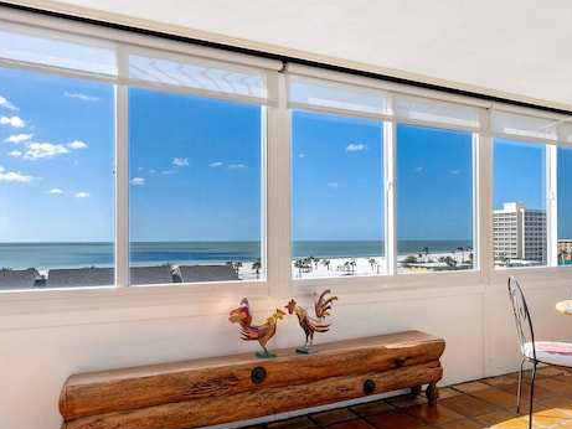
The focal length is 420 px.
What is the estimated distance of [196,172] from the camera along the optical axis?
2.82m

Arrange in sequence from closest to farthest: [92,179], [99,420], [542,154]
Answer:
[99,420]
[92,179]
[542,154]

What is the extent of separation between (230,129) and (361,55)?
3.39 feet

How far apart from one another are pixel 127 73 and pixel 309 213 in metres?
1.54

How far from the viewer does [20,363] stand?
2.26m

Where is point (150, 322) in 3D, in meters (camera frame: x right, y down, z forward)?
(-0.84, 0.68, 2.54)

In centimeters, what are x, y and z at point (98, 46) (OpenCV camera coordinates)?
(-111, -99, 252)

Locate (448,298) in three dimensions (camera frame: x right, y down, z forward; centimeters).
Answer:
(139, 72, 352)

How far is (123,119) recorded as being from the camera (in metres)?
2.60

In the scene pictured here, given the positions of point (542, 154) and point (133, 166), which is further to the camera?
point (542, 154)

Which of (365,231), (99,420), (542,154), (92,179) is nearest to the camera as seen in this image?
(99,420)

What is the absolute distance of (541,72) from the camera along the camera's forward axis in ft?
10.6

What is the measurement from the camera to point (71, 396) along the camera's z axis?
6.68 feet

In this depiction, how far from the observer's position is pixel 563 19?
2.41 m

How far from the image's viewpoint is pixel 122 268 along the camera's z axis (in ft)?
8.32

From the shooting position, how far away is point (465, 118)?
371 cm

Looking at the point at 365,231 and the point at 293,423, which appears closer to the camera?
the point at 293,423

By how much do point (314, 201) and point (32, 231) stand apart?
73.2 inches

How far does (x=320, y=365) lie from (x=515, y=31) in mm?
2364

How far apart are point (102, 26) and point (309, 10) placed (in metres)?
1.21

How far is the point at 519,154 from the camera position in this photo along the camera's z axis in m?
4.08

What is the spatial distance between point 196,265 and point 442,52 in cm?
219
